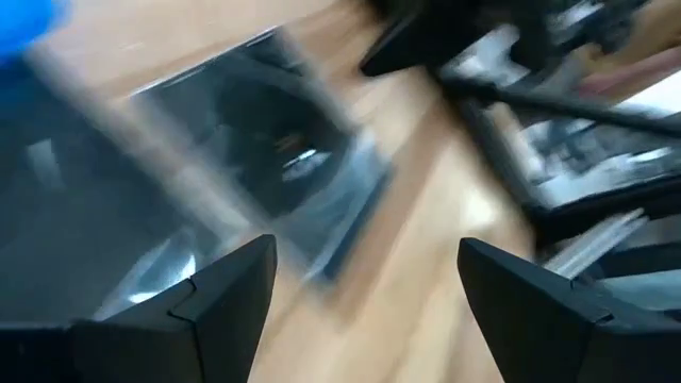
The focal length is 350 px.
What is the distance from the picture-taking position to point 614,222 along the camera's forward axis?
0.390 meters

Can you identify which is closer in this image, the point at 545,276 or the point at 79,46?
the point at 545,276

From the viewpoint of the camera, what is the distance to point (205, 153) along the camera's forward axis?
188mm

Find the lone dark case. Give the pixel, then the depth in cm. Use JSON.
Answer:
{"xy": [287, 149], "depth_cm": 23.1}

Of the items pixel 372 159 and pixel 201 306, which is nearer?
pixel 201 306

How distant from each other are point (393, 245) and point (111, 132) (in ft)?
0.649

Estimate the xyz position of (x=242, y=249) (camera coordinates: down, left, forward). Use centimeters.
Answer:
(1.5, 2.7, 9.1)

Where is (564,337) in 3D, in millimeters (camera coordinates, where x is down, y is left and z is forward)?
(28, -43, 65)

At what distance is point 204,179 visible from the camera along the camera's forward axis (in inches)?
7.20

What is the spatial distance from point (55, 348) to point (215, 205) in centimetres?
15.4

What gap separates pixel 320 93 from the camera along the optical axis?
27.5 centimetres

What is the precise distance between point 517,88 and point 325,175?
11.16 inches

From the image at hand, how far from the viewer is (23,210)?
126 mm

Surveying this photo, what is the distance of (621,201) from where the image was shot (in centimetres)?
38.7

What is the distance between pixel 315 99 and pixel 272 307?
0.160m

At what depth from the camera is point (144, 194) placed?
6.23 inches

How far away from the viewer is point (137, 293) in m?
0.143

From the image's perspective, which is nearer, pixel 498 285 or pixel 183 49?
pixel 498 285
